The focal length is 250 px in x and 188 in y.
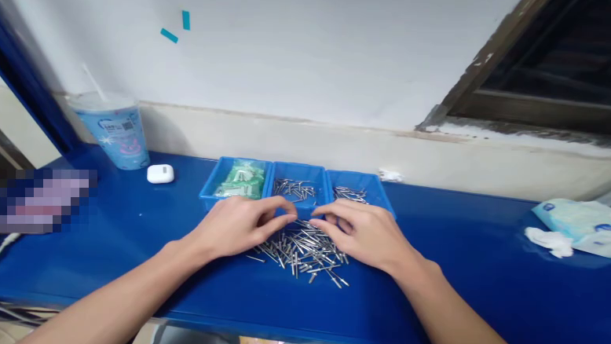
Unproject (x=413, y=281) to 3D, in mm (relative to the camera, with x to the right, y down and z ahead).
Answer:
(115, 154, 257)

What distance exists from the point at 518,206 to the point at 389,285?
1.394 feet

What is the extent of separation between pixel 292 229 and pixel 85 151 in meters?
0.49

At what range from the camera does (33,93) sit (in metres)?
0.41

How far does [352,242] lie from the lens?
0.932 ft

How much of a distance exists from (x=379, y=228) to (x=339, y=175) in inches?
8.22

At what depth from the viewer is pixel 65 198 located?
34.6 cm

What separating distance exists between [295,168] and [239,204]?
0.22 metres

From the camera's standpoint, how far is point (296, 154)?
0.53 meters

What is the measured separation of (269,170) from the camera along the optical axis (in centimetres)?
43.0

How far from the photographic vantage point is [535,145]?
0.53 metres

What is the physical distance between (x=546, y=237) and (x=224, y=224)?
20.67 inches

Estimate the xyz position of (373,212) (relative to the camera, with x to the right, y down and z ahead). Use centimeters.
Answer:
(7.7, 6.1, 28.8)

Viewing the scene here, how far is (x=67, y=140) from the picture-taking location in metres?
0.47

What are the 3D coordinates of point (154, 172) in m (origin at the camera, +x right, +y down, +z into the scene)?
(-0.269, -0.001, 0.417)

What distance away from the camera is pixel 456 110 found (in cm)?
52.3

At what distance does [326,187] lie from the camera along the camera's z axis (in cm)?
40.8
